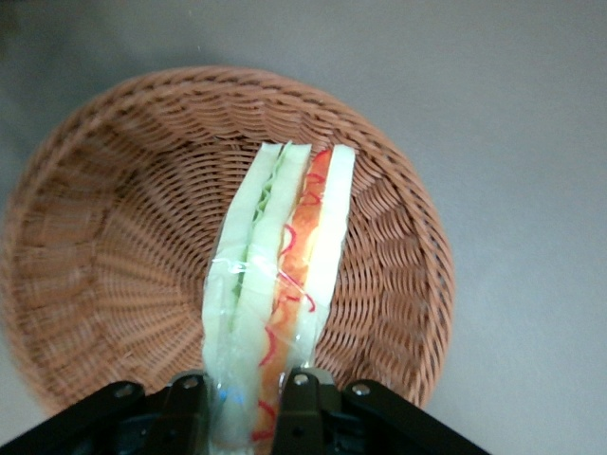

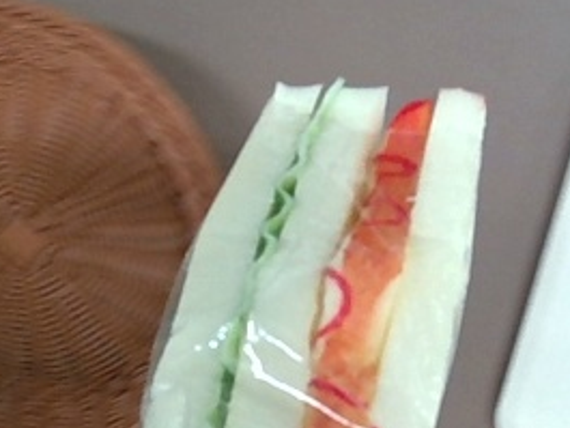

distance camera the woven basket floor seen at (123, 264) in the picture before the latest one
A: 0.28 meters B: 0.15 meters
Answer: A
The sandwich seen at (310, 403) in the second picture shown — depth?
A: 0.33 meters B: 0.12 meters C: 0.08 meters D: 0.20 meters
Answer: B
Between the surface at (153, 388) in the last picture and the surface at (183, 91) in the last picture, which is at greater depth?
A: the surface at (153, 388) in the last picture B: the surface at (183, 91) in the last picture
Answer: B
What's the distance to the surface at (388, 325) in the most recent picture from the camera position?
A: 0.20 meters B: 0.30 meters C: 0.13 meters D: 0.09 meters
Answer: C
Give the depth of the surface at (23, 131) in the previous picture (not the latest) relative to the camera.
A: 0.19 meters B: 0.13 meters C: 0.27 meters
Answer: C
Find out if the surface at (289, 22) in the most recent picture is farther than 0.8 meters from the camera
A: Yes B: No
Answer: B
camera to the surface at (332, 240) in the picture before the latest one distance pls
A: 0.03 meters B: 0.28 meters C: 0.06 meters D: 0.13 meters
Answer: D
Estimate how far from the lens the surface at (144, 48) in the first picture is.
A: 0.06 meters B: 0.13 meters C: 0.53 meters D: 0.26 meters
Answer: D
